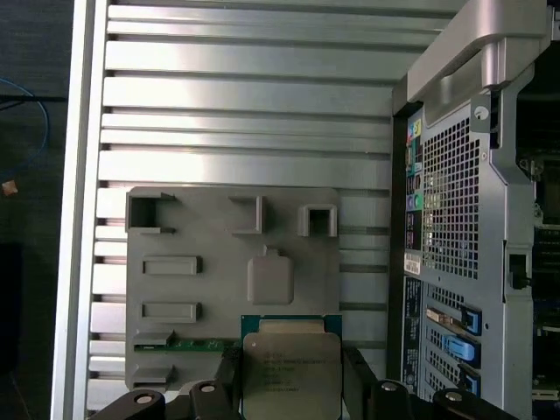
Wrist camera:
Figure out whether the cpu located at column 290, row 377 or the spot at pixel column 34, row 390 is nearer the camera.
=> cpu located at column 290, row 377
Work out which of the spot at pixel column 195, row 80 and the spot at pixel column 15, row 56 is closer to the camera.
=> spot at pixel column 195, row 80
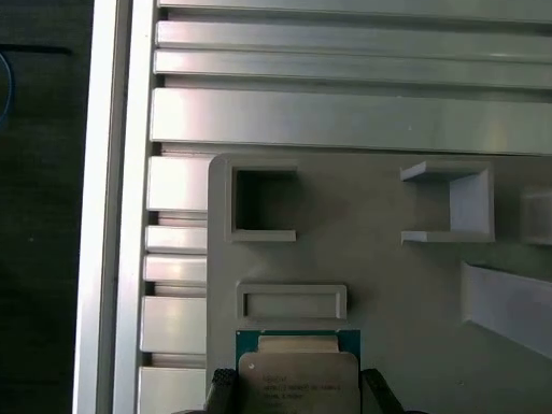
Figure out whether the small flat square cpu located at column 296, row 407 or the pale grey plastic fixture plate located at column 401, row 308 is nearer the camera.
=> small flat square cpu
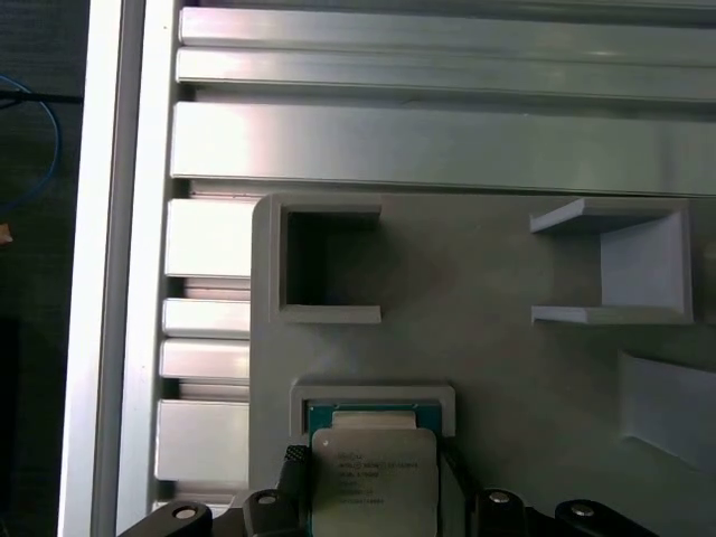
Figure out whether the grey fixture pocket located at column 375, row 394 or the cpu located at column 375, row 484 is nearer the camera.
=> cpu
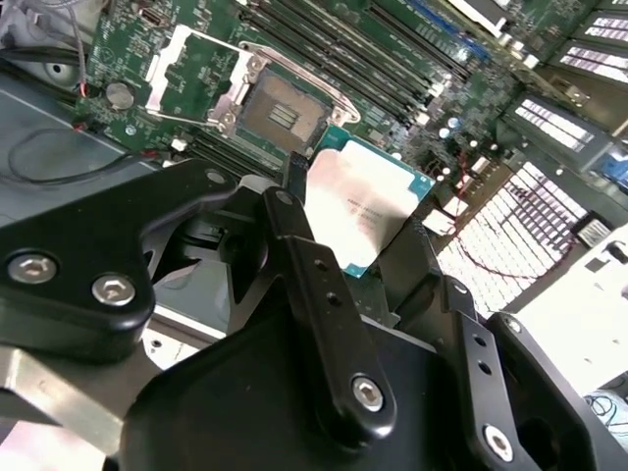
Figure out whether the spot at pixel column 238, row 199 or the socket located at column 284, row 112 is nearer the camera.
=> spot at pixel column 238, row 199
